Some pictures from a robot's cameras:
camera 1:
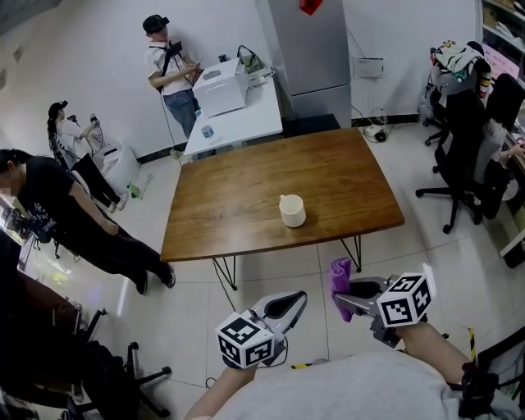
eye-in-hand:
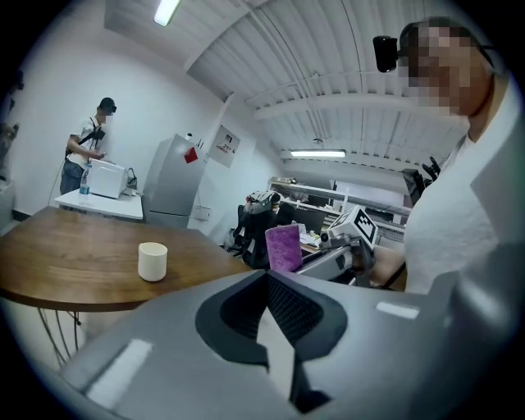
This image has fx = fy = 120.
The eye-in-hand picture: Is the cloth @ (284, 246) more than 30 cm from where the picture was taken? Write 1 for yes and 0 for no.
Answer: 0
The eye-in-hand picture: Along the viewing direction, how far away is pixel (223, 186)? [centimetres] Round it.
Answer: 220 cm.
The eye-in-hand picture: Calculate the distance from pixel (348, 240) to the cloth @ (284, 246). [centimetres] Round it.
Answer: 12 cm.
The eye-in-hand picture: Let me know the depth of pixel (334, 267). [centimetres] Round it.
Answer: 15 cm.
